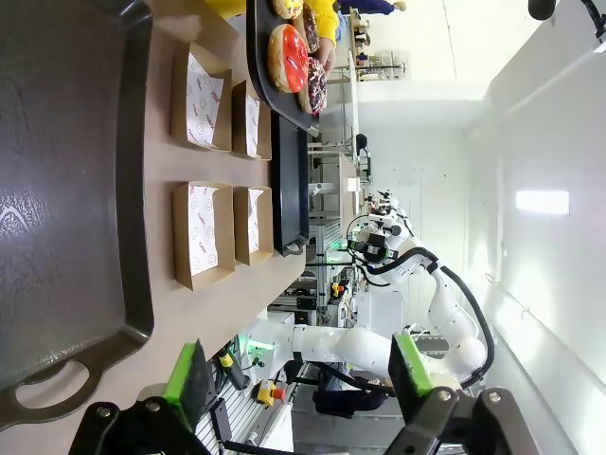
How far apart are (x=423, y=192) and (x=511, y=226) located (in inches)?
60.76

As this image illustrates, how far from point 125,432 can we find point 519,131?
3951 millimetres

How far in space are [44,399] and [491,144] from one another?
14.966ft

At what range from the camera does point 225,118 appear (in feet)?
1.868

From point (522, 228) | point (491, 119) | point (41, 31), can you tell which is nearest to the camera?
point (41, 31)

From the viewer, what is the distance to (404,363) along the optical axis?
11.0 centimetres

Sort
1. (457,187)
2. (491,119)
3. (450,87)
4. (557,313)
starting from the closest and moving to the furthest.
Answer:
(557,313) < (491,119) < (450,87) < (457,187)

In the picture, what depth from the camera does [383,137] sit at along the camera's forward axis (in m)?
4.669

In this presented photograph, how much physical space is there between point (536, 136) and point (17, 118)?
3.628 meters

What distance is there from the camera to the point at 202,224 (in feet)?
1.662

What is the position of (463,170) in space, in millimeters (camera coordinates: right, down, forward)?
(2289, -877, 4455)

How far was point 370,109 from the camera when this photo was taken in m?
4.468

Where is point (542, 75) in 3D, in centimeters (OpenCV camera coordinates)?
(225.0, -146.8, 241.4)

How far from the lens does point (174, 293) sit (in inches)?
17.13

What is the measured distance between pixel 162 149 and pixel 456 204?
4.816m

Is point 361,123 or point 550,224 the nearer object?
point 550,224

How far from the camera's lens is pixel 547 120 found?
2.453m

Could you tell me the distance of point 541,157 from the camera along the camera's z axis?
8.719 feet

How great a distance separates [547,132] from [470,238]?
224.6 cm

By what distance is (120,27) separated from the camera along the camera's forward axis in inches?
11.68

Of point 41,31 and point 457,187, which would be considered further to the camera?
point 457,187

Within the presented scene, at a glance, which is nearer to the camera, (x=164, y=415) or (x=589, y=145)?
(x=164, y=415)

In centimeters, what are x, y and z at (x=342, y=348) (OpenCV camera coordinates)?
(11.7, 34.1, 96.3)
